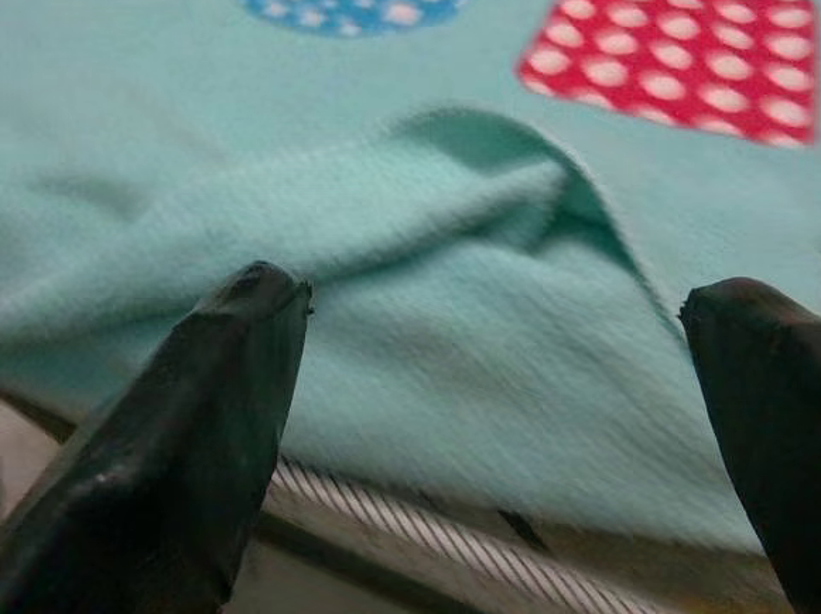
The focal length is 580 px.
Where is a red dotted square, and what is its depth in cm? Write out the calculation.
Location: (667, 50)
Edge pixels: (542, 29), (816, 75)
Apparent size = √((816 − 542)² + (75 − 29)²) = 278 px
Actual size ≈ 13.3 cm
Distance = focal length × actual size ÷ apparent size = 580 × 13.3 ÷ 278 = 27.7 cm
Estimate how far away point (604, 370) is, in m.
0.150
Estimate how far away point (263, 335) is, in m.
0.078
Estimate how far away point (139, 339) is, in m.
0.174
